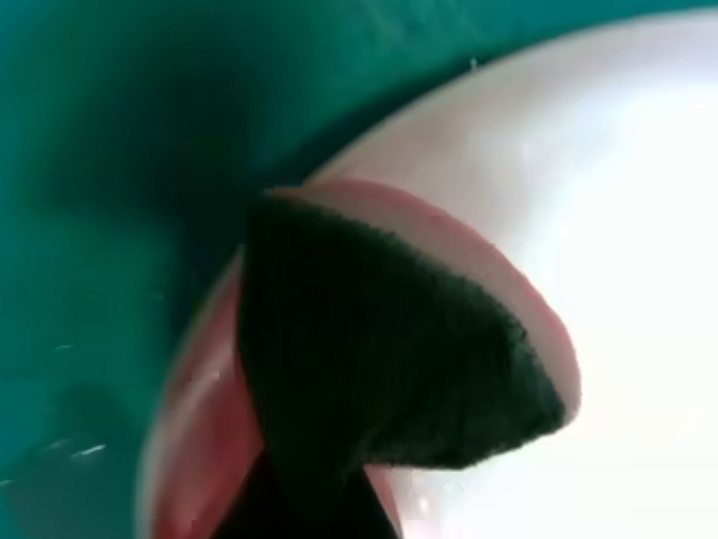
Input: How far does the spot at (501, 218) lie from the point of view of this shot? [millimeters] Answer in JSON.
Output: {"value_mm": 114}
Input: i need the depth for the spot at (151, 377)
[millimeters] Answer in JSON.
Output: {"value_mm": 123}
Input: distance camera the spot at (661, 351)
[millimeters] Answer in JSON.
Output: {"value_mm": 128}
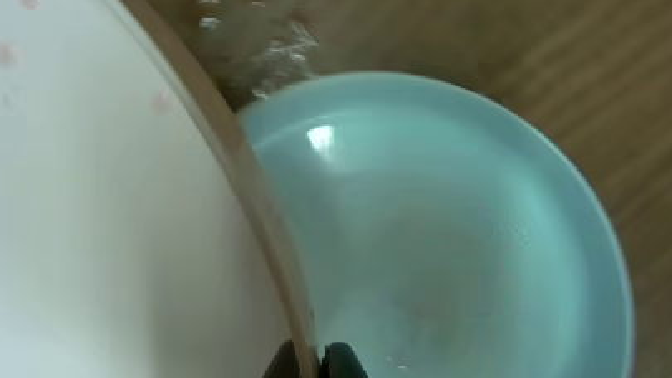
Input: How far does the spot at (236, 32) lie from the point of view of this shot? [millimeters] Answer in JSON.
Output: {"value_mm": 221}
Input: i need the depth for the spot at (447, 19)
[millimeters] Answer in JSON.
Output: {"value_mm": 219}
Input: distance camera the spot at (647, 188)
[millimeters] Answer in JSON.
Output: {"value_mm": 222}
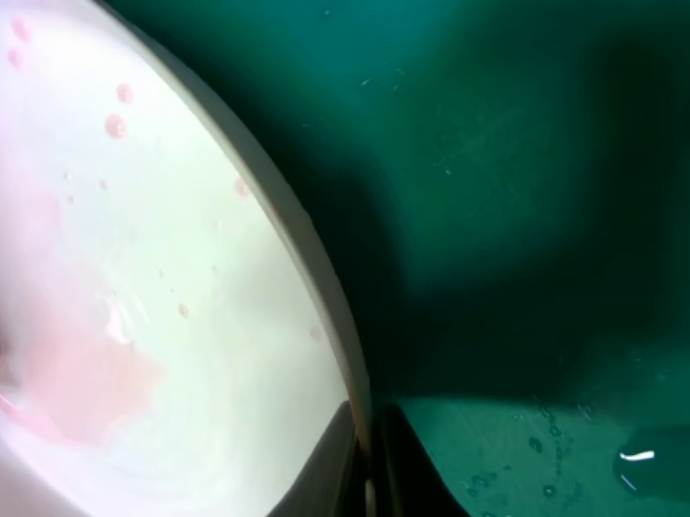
Input: How far does the spot at (180, 269) lie from the point of view of this shot? [millimeters] Answer in JSON.
Output: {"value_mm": 106}
Input: i need the depth for the spot at (490, 289)
[millimeters] Answer in JSON.
Output: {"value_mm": 87}
Input: distance camera the spot at (493, 121)
[millimeters] Answer in JSON.
Output: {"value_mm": 77}
